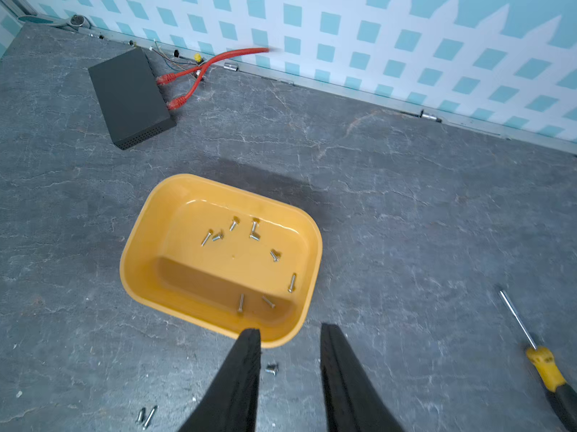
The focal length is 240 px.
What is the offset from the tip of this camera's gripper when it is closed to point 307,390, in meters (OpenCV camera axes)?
(0.024, 0.172, 0.237)

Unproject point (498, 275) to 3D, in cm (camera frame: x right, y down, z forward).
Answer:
(31.6, 8.3, 36.4)

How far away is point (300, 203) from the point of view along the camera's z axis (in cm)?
39.4

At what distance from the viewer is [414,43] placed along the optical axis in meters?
0.361

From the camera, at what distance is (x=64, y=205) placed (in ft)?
1.313

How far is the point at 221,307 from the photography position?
355mm

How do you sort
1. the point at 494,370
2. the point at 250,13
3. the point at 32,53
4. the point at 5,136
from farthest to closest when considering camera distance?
the point at 32,53 > the point at 5,136 > the point at 250,13 > the point at 494,370

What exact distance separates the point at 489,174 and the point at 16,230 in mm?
779

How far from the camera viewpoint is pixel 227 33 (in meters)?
0.437

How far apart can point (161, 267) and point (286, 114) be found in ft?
1.028

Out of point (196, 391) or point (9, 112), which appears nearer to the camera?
point (196, 391)

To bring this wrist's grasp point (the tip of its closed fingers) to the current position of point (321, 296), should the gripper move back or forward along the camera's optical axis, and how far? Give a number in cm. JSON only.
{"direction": "forward", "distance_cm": 26.4}

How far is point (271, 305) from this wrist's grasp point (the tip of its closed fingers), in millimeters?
267

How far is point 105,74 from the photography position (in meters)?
0.426

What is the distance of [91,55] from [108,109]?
0.158 metres

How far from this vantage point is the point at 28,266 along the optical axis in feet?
1.241

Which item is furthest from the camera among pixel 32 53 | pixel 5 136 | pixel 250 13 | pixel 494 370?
pixel 32 53

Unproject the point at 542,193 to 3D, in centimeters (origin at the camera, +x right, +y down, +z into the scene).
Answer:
(41.7, -3.5, 39.3)

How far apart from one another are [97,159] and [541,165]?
0.757 metres

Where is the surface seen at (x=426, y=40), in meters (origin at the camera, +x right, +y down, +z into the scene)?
(0.207, -0.245, 0.354)

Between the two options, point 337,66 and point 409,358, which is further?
point 337,66

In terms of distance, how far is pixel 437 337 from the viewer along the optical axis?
0.346 meters

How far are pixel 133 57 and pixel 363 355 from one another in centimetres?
59.9

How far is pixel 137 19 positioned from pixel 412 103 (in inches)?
21.68

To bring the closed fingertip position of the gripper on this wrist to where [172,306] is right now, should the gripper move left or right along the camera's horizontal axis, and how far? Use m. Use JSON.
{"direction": "left", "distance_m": 0.145}

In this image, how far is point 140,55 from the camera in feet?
1.426

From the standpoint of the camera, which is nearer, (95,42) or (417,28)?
(417,28)
